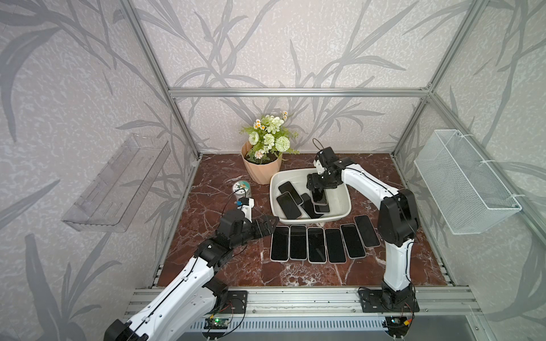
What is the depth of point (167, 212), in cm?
99.4
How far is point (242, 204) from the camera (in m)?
0.708
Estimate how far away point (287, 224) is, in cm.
94.3
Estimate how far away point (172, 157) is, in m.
1.036
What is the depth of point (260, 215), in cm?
97.7
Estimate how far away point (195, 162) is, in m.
1.236
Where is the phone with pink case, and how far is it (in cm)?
(280, 236), 90.1 cm
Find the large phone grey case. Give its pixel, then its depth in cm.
(351, 237), 89.6 cm
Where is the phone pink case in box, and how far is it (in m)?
(336, 254), 0.854 m
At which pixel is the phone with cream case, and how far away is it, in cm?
(316, 240), 88.6 cm
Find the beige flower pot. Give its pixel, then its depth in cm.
(265, 173), 98.8 cm
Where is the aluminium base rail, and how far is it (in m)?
(247, 305), 0.767 m
